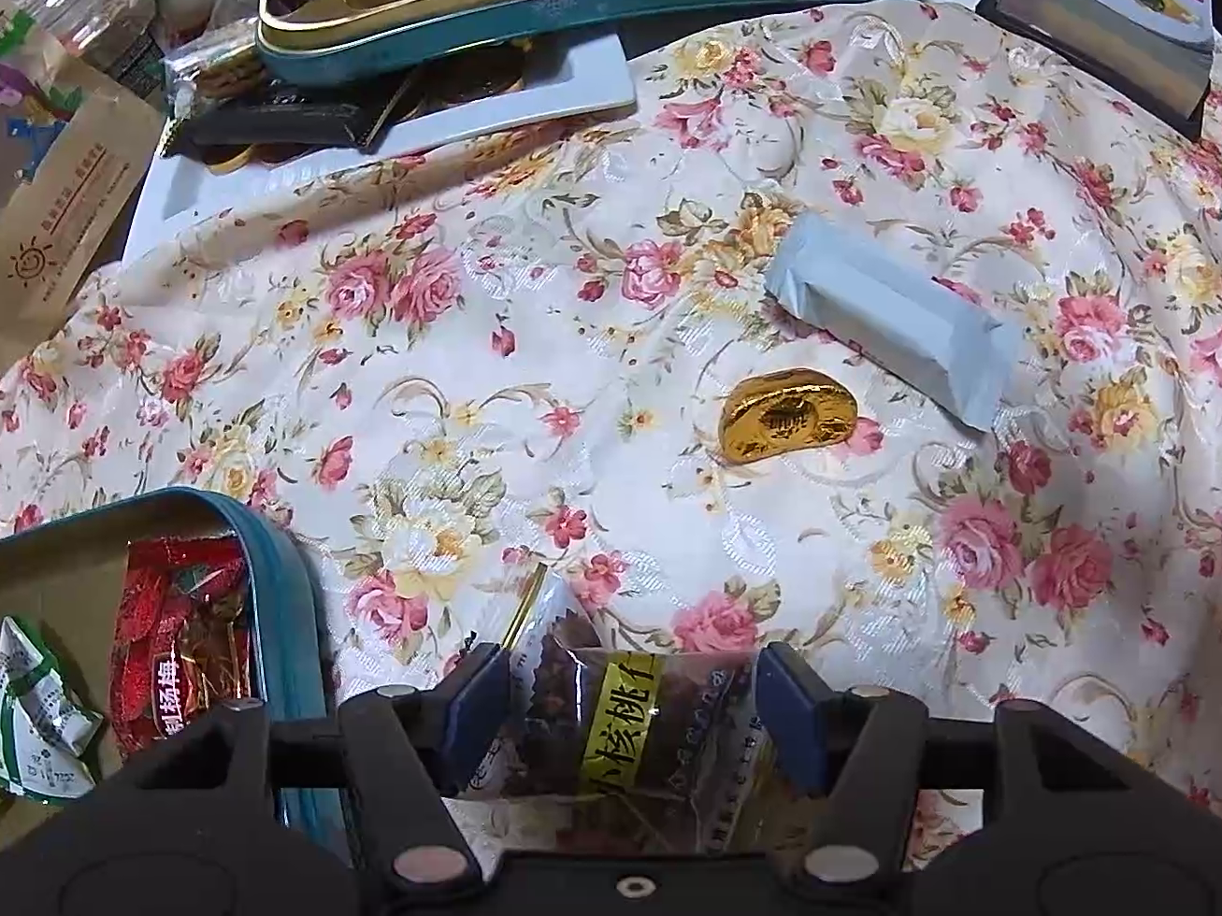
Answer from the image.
<question>A vertical line starts at the photo's centre and slides sideways. To reach a side edge without ever crossing the teal tin at pixel (287, 579), which way should it slide, left or right?</question>
<answer>right</answer>
<question>If the camera had to face the grey-blue bar squarely, which way would it rotate, left or right?</question>
<answer>right</answer>
